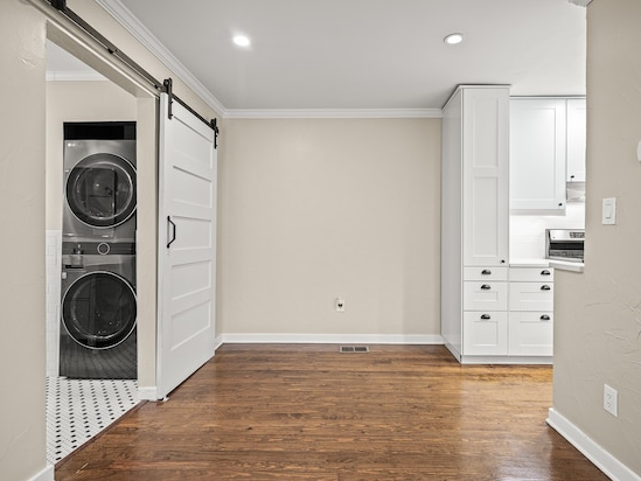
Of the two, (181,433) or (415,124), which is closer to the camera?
(181,433)

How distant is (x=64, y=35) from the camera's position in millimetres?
1965

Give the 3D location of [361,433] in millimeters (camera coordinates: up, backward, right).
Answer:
(-1101, -2255, 236)

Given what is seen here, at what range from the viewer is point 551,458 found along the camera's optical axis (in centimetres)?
197

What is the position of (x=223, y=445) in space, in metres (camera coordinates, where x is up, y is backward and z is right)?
(-1.10, -2.17, -0.52)

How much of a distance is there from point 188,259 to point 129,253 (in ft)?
1.40

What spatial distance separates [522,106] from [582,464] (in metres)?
3.01

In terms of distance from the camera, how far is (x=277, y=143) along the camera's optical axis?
430 cm

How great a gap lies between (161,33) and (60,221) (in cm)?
175

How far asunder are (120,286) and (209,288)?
2.60 feet

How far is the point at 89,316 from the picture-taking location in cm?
315

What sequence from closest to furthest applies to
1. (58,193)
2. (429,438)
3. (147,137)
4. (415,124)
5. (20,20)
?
(20,20) → (429,438) → (147,137) → (58,193) → (415,124)

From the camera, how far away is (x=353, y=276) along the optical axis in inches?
167

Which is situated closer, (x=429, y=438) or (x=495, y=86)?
(x=429, y=438)

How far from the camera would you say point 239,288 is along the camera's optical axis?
432 centimetres

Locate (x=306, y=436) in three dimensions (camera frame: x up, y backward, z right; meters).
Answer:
(-1.10, -2.25, -0.08)

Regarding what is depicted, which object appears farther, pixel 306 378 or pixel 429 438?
pixel 306 378

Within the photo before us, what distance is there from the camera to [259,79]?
3429mm

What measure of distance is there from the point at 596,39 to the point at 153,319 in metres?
3.14

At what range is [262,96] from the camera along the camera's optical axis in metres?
3.83

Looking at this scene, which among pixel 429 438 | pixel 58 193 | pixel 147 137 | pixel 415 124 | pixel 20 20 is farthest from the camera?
pixel 415 124

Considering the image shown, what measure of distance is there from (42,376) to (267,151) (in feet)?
9.82

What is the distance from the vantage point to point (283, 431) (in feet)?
7.58
